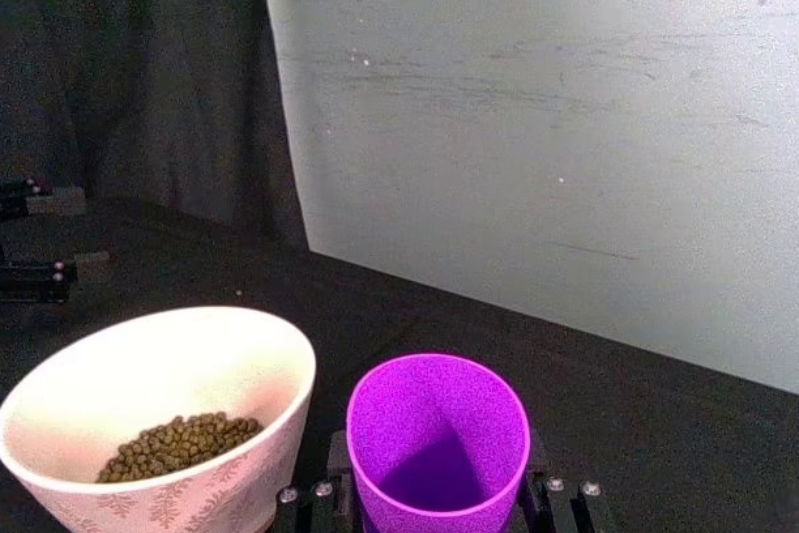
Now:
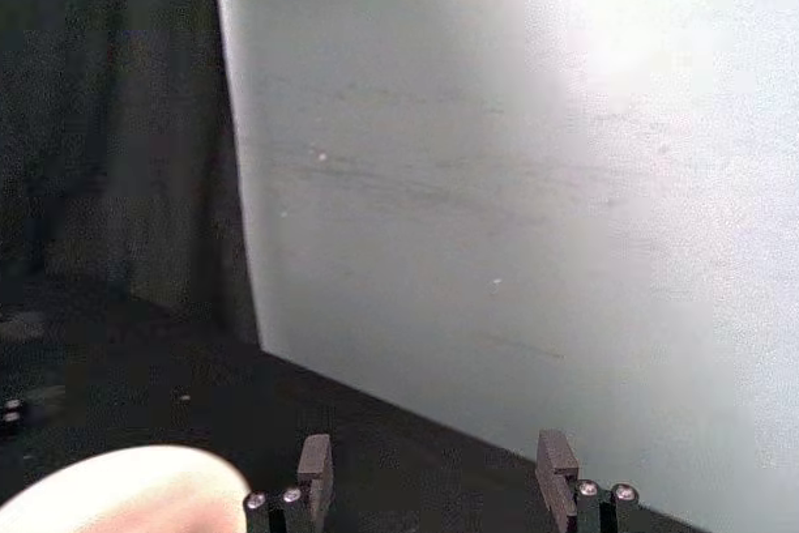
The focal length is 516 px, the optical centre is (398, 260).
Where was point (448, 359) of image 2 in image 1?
[508, 272]
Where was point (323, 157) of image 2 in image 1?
[366, 63]
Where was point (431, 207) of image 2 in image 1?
[485, 104]
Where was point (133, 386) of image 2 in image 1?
[184, 284]
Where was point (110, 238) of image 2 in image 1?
[155, 163]
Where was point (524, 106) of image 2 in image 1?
out of view
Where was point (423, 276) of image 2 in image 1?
[479, 182]
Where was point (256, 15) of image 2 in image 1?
out of view
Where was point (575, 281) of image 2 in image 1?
[650, 171]
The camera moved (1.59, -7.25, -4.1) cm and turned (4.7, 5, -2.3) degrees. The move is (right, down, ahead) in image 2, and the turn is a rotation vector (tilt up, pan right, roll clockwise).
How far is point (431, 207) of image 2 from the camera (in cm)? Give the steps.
Match in image 1: (485, 104)
Lens distortion: small
Without the rotation = (485, 104) rotated by (-4.7, -5, 2.3) degrees = (443, 153)
Parallax in y = 153 - 207 = -54 px
Pixels from centre = 153 - 260 = -107 px
Depth = (focal length × move down - pixels from centre × move ahead) / parallax = (516 × (-7.25) - (-107) × (-4.1)) / (-54) = (-3741 - 438.7) / (-54) = -4179.7 / (-54) = 77.4 cm
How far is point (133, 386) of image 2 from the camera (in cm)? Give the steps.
Match in image 1: (184, 284)
Lens distortion: small
Without the rotation = (184, 284) rotated by (-4.7, -5, 2.3) degrees = (126, 319)
Parallax in y = 319 - 386 = -67 px
Pixels from centre = 319 - 260 = 59 px
Depth = (focal length × move down - pixels from centre × move ahead) / parallax = (516 × (-7.25) - 59 × (-4.1)) / (-67) = (-3741 - (-241.9)) / (-67) = -3499.1 / (-67) = 52.2 cm
